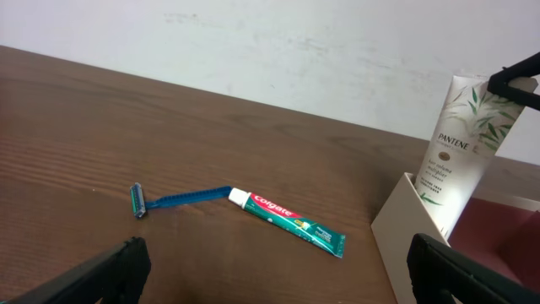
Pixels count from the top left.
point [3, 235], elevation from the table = 0.00 m
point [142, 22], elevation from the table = 0.11 m
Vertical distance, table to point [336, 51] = 0.15 m
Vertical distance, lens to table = 0.24 m
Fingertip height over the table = 0.17 m
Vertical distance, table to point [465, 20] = 0.26 m
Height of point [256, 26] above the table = 0.15 m
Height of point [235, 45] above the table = 0.11 m
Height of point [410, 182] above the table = 0.09 m
